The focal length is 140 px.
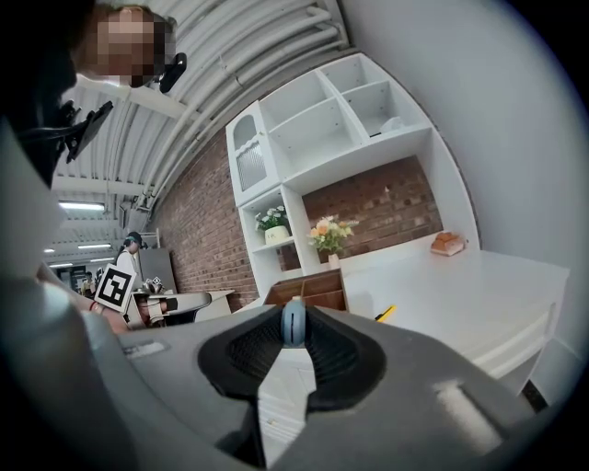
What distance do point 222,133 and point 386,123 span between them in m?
1.662

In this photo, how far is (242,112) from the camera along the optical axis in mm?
717

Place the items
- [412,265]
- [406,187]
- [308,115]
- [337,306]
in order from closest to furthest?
[337,306] < [412,265] < [308,115] < [406,187]

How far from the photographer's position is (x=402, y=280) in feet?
1.284

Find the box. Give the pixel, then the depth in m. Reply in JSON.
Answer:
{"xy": [386, 315], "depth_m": 0.251}

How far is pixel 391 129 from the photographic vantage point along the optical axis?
45.3 centimetres

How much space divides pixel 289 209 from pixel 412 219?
68.0 centimetres

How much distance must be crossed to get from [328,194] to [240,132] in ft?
2.233

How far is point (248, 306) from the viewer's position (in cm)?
57.6

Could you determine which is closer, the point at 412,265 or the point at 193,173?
the point at 412,265

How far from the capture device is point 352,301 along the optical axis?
385mm

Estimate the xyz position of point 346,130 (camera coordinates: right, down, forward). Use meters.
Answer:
(0.289, -0.588, 0.643)

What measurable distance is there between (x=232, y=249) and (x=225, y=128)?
1.411 metres

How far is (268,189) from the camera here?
0.633 metres

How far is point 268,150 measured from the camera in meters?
0.622

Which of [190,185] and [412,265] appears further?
[190,185]

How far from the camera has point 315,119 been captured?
0.605 metres

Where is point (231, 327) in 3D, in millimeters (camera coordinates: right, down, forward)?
(-35, 51, 64)
